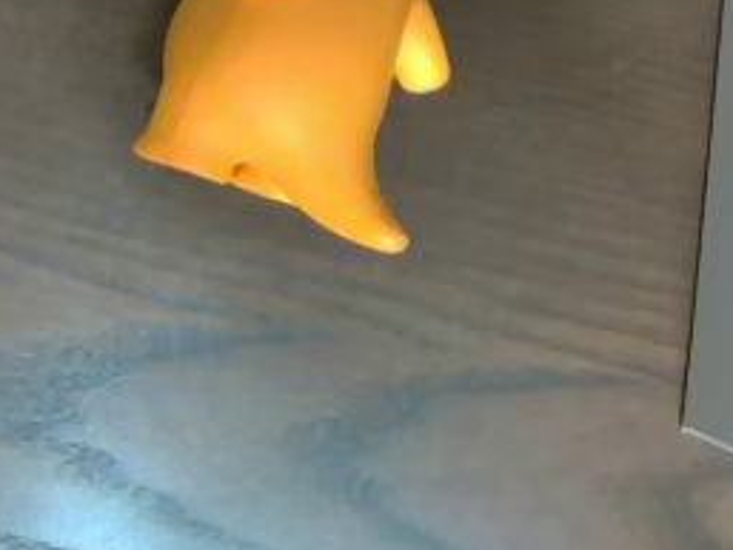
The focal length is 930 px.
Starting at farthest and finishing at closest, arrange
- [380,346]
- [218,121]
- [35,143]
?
1. [380,346]
2. [35,143]
3. [218,121]

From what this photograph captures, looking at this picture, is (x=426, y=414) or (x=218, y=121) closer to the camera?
(x=218, y=121)

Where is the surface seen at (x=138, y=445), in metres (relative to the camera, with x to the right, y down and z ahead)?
(-0.069, 0.051, 0.283)

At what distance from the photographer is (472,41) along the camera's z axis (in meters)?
0.29

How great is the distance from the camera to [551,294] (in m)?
0.30

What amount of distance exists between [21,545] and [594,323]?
18.9cm

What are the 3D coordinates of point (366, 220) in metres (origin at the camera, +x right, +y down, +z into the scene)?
(0.000, -0.014, 0.229)

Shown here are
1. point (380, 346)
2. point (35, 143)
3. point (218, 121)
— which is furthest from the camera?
point (380, 346)

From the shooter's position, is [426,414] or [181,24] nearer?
[181,24]

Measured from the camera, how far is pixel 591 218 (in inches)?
11.78

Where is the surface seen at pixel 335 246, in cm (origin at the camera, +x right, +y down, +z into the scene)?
(-1.0, -0.9, 28.8)

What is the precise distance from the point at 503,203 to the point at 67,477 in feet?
0.52

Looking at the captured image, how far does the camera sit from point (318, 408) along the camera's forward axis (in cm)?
29.0

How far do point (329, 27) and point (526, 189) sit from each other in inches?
4.05

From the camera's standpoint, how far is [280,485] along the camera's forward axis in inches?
11.42

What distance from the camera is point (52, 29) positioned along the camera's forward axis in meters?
0.27

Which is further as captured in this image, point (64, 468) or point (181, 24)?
point (64, 468)

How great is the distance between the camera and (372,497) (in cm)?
29.4

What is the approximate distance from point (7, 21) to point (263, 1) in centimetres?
10.0

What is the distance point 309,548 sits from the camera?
11.52 inches

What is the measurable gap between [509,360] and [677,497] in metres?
0.07

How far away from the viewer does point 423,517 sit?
11.71 inches
